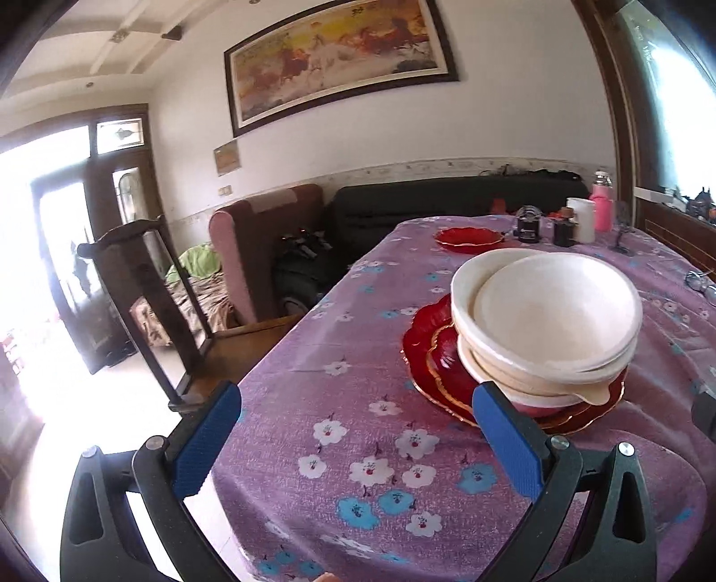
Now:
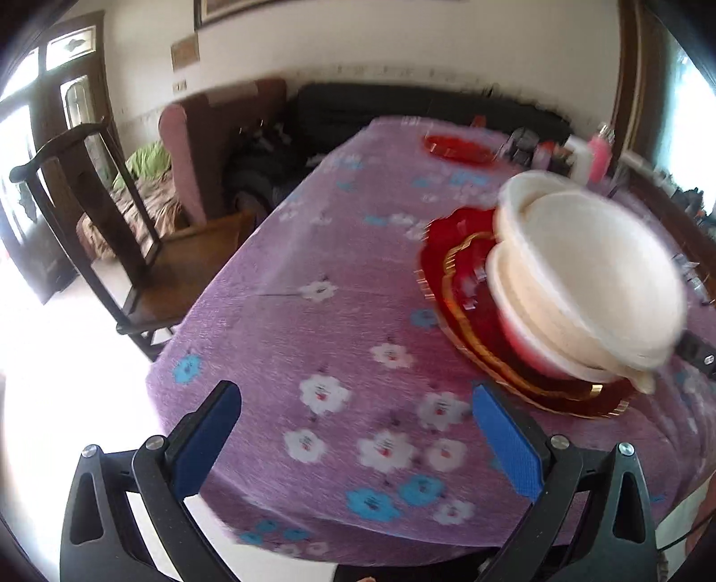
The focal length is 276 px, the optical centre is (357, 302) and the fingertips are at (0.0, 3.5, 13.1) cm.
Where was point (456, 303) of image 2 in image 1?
[433, 368]
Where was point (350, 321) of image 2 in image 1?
[357, 387]
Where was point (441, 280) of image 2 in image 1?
[425, 353]
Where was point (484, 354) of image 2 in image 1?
[451, 401]
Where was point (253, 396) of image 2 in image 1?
[280, 434]
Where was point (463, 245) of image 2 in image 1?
[450, 324]
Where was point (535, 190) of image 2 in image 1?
[496, 264]
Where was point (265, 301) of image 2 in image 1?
[296, 375]
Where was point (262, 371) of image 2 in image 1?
[289, 418]
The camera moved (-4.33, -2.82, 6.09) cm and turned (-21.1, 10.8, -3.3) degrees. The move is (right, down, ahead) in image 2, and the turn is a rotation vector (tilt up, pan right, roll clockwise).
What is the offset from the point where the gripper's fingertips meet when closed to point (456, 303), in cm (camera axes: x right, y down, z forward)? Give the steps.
Same point in image 1: (433, 368)
Lens distortion: small
Corrected for the turn = (433, 368) rotated by (21.1, -10.8, 3.3) degrees = (377, 267)
Parallax in x = 377 − 456 = -79 px
Pixels from centre = 377 − 357 = 20 px
Depth = (focal length × move right − pixels from centre × move ahead) / parallax = (276 × (-4.33) − 20 × 6.09) / (-79) = (-1195.08 − 121.8) / (-79) = -1316.88 / (-79) = 16.7 cm
Right of the camera ≈ 6.3 cm
Down from the camera ≈ 0.1 cm
Offset = (right, down, depth) − fingertips = (6.3, 0.1, 16.7) − (0.0, 3.5, 13.1) = (6.3, -3.4, 3.6) cm
Would the fingertips close on that exact spot? no
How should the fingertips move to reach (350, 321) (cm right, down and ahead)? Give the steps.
Same point in image 1: (357, 387)
Lens distortion: small
Corrected for the turn = (357, 387) rotated by (21.1, -10.8, 3.3) degrees = (303, 281)
Parallax in x = 303 − 350 = -47 px
Pixels from centre = 303 − 357 = -54 px
Depth = (focal length × move right − pixels from centre × move ahead) / parallax = (276 × (-4.33) − (-54) × 6.09) / (-47) = (-1195.08 − (-328.86)) / (-47) = -866.22 / (-47) = 18.4 cm
Right of the camera = (x − centre x) × depth / focal length = (350 − 357) × 18.4 / 276 = -0.5 cm
Down from the camera = (y − centre y) × depth / focal length = (321 − 302) × 18.4 / 276 = 1.3 cm
Offset = (right, down, depth) − fingertips = (-0.5, 1.3, 18.4) − (0.0, 3.5, 13.1) = (-0.5, -2.2, 5.3) cm
Would the fingertips close on that exact spot? no
